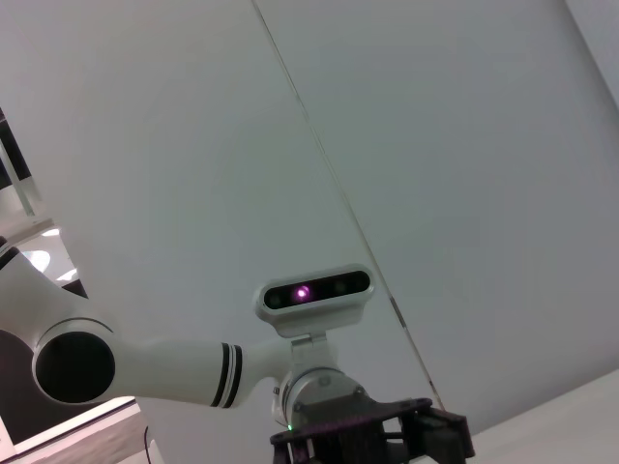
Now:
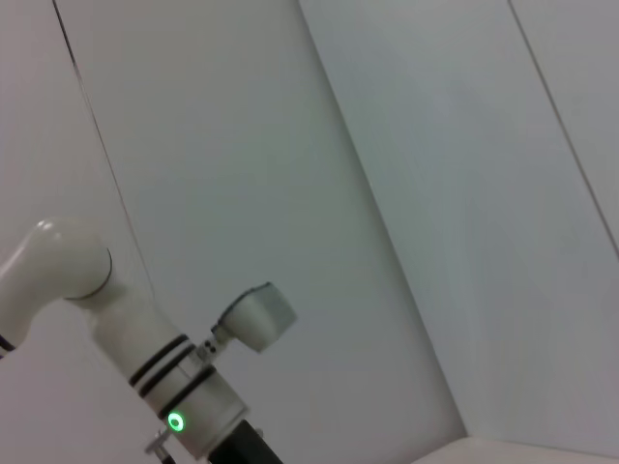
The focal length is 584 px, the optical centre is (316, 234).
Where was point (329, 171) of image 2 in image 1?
[529, 25]
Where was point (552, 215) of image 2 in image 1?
out of view
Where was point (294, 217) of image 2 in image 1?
[490, 89]
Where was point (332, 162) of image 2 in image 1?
[532, 13]
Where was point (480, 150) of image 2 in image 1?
out of view
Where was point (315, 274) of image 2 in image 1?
[520, 151]
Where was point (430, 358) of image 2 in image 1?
out of view
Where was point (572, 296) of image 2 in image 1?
out of view
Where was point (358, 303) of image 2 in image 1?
[575, 179]
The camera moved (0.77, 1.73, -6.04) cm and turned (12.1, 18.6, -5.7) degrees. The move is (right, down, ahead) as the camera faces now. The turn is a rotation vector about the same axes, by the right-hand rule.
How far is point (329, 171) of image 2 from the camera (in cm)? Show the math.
Same point in image 1: (529, 25)
Lens distortion: small
With the camera's turn undone = (529, 25) rotated by (-12.1, -18.6, 5.7) degrees = (337, 176)
Shift in x = 337 - 329 = 8 px, too small to triangulate
Estimated depth ≈ 96.7 cm
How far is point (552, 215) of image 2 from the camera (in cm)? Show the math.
Same point in image 1: out of view, so can't triangulate
Estimated depth ≈ 63.1 cm
